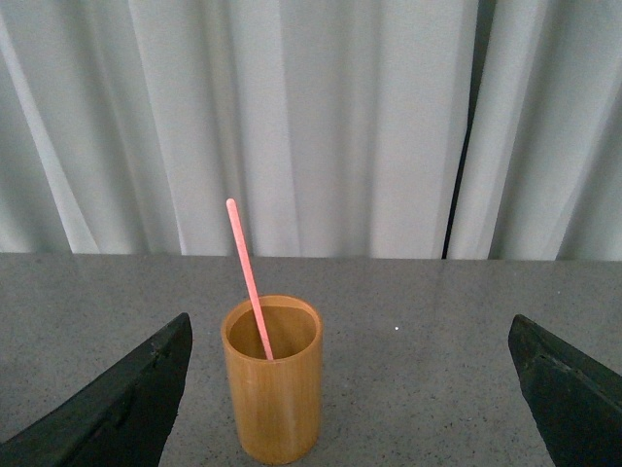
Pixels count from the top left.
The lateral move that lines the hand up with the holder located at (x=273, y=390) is 4 cm to the left.
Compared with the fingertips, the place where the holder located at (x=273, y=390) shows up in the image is lower.
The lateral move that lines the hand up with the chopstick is 6 cm to the left.
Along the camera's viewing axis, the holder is 29 cm out.
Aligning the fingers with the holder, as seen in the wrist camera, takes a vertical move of 17 cm down.
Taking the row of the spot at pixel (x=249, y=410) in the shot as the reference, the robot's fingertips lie above it.
